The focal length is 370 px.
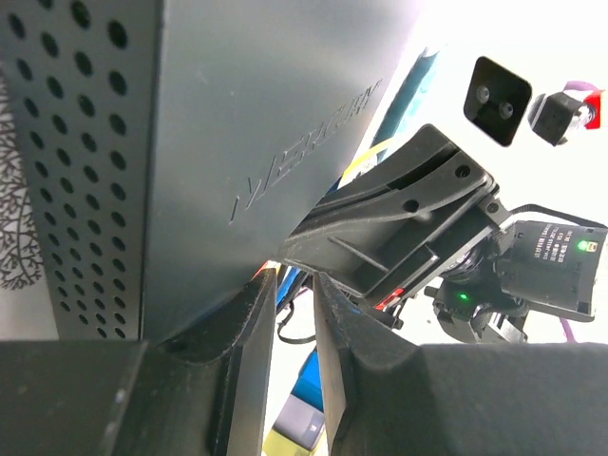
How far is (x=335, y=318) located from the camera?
91mm

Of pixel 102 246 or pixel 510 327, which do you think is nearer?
pixel 102 246

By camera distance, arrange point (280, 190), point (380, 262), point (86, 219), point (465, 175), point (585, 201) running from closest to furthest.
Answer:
point (86, 219) < point (280, 190) < point (465, 175) < point (380, 262) < point (585, 201)

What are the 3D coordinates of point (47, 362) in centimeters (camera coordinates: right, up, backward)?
(-2.2, -1.2, -3.2)

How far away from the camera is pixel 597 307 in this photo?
221 mm

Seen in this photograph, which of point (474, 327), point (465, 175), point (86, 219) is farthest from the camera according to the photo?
point (474, 327)

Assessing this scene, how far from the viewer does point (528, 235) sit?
0.245 meters

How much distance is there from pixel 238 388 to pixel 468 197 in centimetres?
18.1

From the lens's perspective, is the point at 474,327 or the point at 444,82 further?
the point at 444,82

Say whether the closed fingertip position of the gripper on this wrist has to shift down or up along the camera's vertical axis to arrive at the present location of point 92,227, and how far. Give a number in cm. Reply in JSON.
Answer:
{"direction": "up", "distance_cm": 1.9}

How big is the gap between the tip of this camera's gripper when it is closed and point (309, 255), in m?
0.056

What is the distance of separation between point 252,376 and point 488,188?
17.8 centimetres

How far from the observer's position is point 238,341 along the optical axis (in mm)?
76

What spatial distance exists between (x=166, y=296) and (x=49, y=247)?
25 mm

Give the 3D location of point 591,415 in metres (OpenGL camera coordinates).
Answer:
(0.024, -0.015, -0.030)

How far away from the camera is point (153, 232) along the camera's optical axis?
0.063 metres

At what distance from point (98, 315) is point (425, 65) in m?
0.490

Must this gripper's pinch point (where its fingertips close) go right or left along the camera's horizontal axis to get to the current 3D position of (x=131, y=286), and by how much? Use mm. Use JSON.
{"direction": "left", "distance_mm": 30}

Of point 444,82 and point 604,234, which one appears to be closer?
point 604,234

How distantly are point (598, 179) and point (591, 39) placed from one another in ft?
0.675

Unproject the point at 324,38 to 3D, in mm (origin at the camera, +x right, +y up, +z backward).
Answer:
(7, 46, -89)

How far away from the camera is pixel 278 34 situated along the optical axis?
0.221 feet

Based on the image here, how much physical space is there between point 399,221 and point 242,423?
0.563ft

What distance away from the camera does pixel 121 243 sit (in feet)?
0.213

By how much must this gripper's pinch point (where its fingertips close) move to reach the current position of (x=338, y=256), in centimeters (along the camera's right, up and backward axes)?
(2.6, 0.4, -6.7)

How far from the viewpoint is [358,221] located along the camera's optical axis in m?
0.198

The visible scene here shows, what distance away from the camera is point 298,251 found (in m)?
0.199
